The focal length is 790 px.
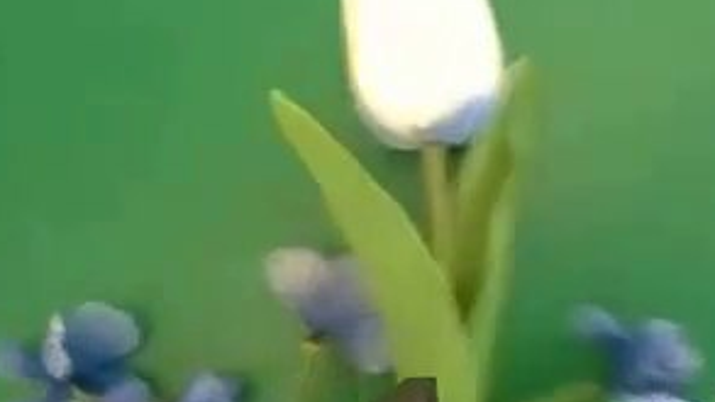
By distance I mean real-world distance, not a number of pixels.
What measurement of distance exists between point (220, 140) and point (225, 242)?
0.023 m

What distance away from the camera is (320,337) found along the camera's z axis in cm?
17.7

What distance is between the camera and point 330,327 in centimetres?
17.6

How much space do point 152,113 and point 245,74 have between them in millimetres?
23

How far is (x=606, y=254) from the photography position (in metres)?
0.170

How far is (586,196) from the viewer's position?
172 millimetres

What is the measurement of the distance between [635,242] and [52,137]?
13.5 centimetres

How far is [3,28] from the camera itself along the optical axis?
0.654 feet

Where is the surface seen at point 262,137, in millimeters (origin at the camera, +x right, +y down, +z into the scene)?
(-21, -14, 187)

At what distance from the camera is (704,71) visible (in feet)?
0.557

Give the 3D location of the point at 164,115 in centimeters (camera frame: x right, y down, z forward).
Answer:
(-4.3, -1.9, 19.1)

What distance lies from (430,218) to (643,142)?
51mm

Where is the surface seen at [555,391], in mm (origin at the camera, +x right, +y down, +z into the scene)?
(44, 42, 169)

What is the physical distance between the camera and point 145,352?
0.187 m

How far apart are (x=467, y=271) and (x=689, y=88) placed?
0.064 meters

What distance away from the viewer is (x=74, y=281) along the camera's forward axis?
192 mm

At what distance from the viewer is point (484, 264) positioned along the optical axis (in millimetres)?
170

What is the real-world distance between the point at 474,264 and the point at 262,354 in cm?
5.3
